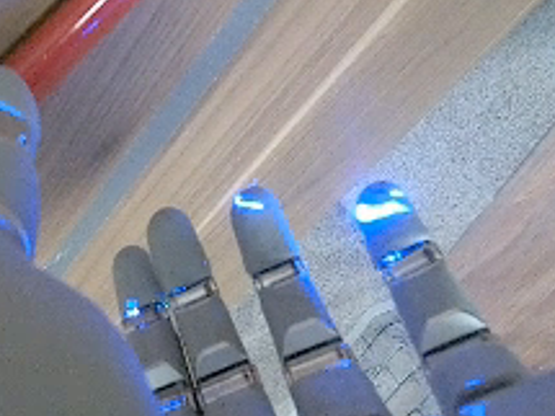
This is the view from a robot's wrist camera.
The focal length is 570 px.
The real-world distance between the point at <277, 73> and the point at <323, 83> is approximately 5 centimeters.
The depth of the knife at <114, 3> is 16 centimeters.
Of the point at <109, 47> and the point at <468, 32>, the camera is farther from the point at <468, 32>.
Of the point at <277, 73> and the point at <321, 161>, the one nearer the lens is the point at <277, 73>.
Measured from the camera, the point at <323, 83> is 33 centimeters away.
